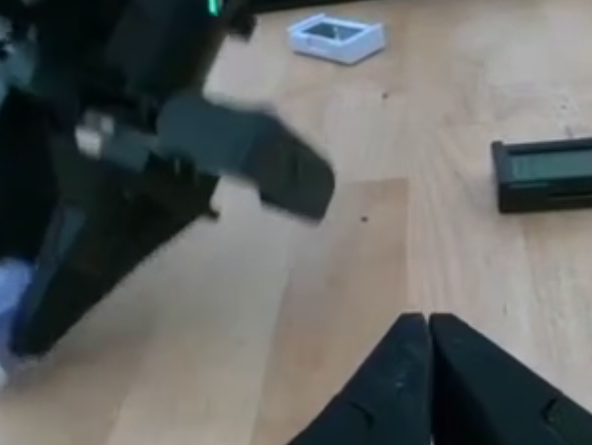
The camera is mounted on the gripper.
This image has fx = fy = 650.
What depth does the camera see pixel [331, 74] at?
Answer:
41.4 centimetres.
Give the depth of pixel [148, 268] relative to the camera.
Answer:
28.1 centimetres.
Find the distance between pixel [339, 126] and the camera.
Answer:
35.3 centimetres.
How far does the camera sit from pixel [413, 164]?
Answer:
30.7 centimetres.
